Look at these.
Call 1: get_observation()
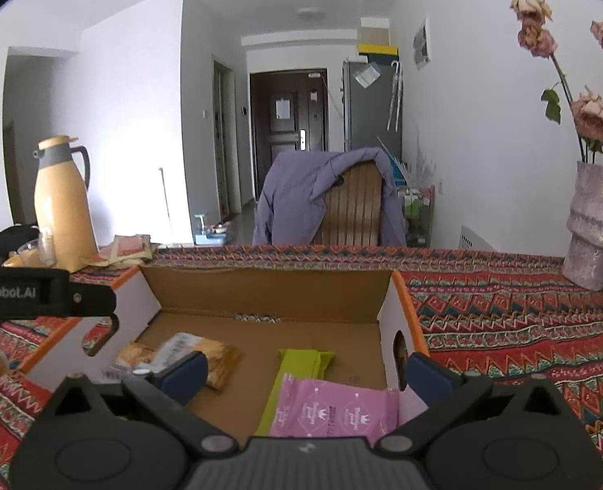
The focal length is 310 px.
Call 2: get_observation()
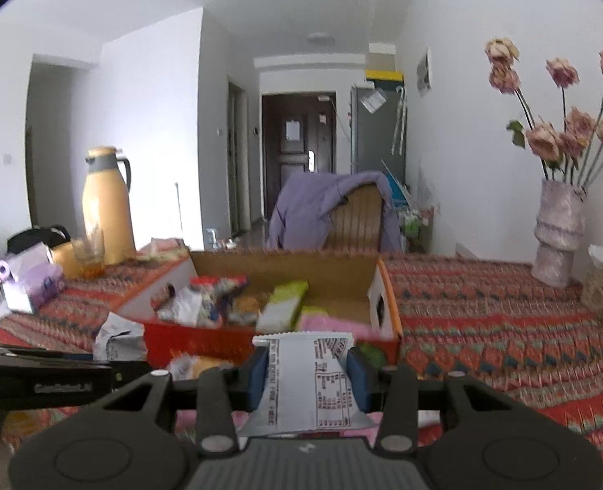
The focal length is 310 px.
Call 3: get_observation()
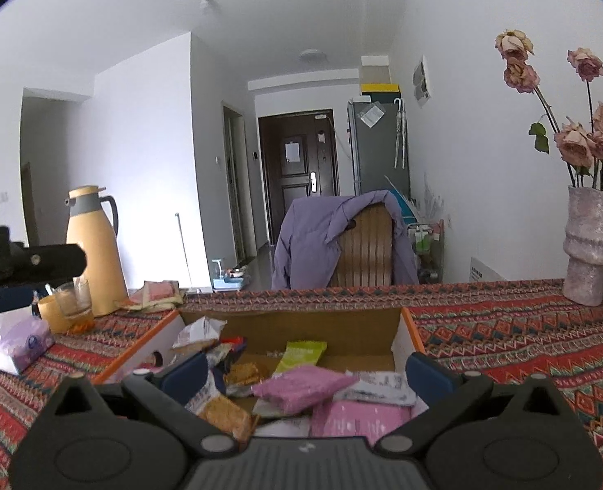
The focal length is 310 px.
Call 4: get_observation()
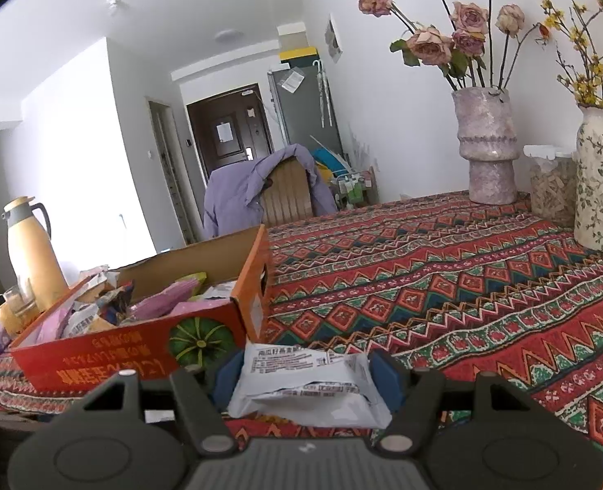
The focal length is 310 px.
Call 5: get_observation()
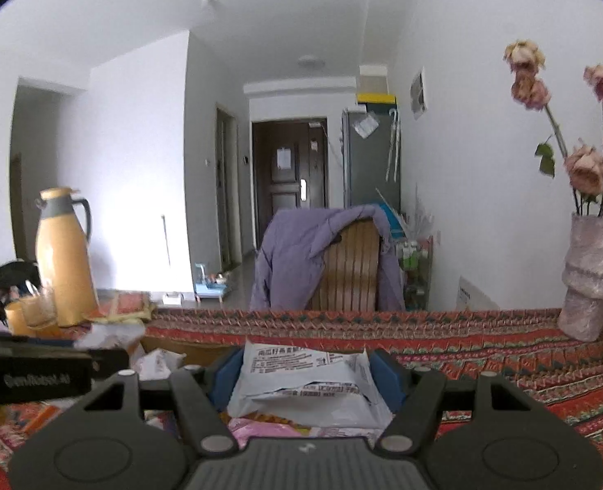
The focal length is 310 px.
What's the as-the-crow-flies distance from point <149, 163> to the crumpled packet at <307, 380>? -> ~3.00 metres
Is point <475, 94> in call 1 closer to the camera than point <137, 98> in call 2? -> yep
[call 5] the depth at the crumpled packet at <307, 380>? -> ~0.11 metres
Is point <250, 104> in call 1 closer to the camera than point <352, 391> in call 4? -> nope
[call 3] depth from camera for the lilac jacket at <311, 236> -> ~1.21 metres
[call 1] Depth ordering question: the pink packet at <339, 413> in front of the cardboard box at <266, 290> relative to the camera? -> yep
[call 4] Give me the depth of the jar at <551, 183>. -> ~0.36 metres
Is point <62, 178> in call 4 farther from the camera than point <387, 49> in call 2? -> nope
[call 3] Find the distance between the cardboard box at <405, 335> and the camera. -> ~0.34 metres
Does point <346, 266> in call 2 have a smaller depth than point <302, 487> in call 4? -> nope
